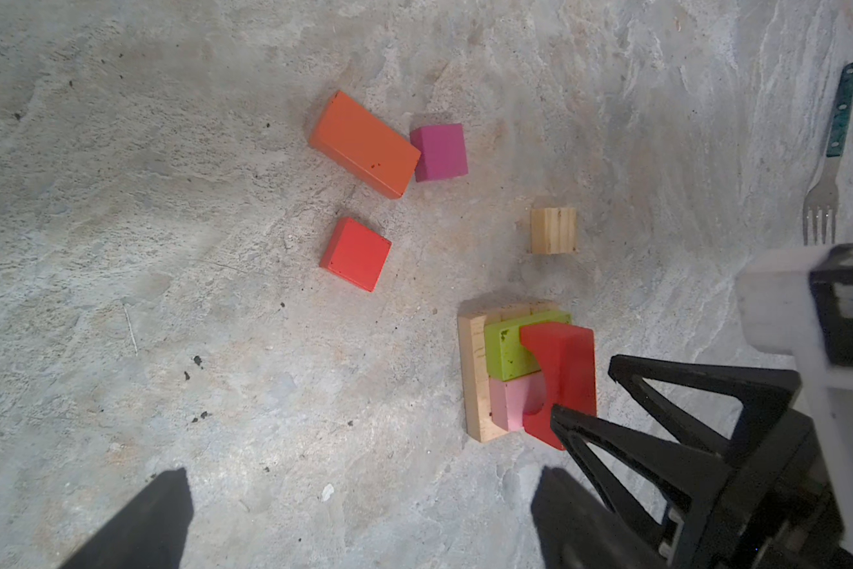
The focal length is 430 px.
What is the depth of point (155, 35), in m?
0.213
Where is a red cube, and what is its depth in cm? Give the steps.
Location: (356, 251)
Opposite edges: (331, 239), (382, 267)
Size in the image = √((382 − 331)² + (267 − 239)²) = 58 px
Physical size ≈ 3.3 cm
Depth = focal length × physical size ÷ size in the image = 430 × 3.3 ÷ 58 = 24.5 cm
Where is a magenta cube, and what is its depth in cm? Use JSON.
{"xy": [438, 141], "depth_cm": 26.1}
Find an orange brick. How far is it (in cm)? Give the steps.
Location: (352, 135)
Opposite edges: (322, 115), (410, 176)
Size in the image = √((410 − 322)² + (176 − 115)²) = 107 px
Physical size ≈ 6.0 cm
Depth = focal length × physical size ÷ size in the image = 430 × 6.0 ÷ 107 = 24.1 cm
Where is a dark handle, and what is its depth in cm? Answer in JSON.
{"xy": [843, 106], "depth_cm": 48.1}
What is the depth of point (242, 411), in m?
0.229
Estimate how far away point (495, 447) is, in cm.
29.6
